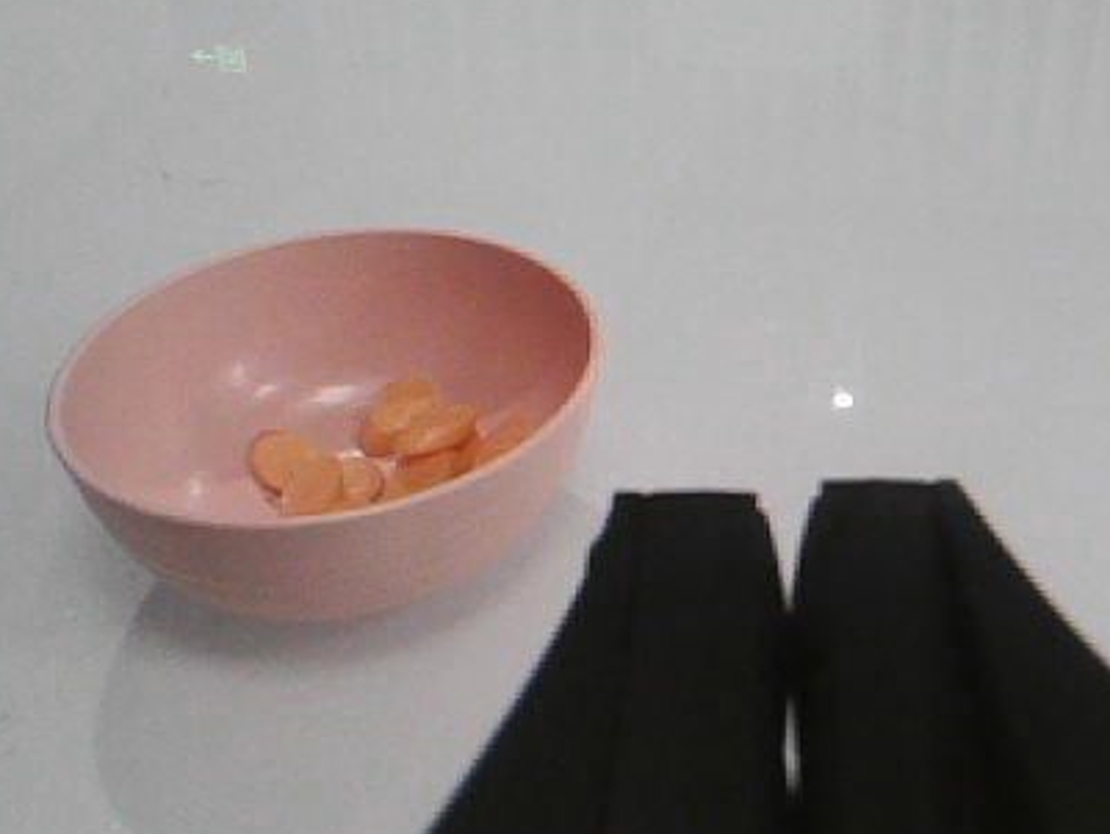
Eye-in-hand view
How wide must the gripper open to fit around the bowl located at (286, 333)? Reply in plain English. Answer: Width-wise, the bowl located at (286, 333) comes in at 5 inches.
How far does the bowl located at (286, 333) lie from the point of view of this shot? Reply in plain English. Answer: The camera sees the bowl located at (286, 333) at a depth of 16 inches.
